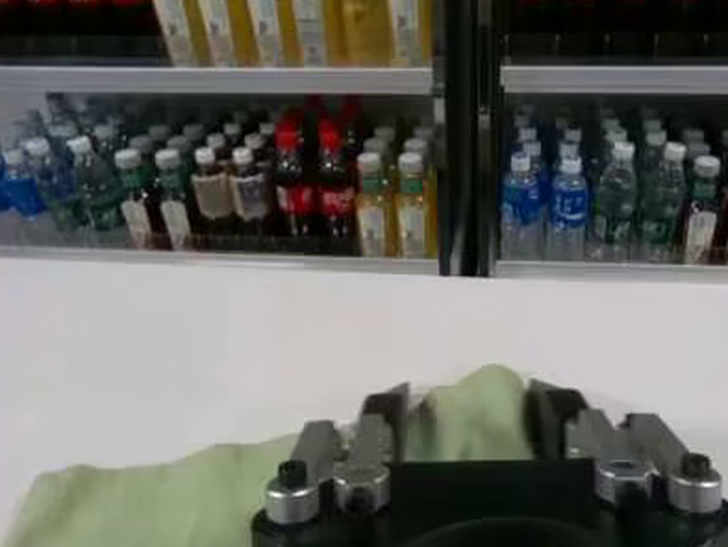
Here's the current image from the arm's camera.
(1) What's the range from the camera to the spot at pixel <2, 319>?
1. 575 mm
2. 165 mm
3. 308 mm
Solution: 3.
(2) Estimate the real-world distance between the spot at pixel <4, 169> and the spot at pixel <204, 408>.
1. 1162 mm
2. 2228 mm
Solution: 1.
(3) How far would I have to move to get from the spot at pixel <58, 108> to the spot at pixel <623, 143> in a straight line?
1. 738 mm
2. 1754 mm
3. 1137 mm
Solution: 3.
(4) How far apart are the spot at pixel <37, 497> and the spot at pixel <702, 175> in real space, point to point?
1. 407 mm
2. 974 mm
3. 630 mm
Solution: 2.
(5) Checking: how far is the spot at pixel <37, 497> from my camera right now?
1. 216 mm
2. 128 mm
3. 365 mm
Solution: 1.
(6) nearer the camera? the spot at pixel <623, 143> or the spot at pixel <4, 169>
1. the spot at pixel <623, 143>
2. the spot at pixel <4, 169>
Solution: 1.
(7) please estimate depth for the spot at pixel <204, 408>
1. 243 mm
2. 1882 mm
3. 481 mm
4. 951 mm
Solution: 1.
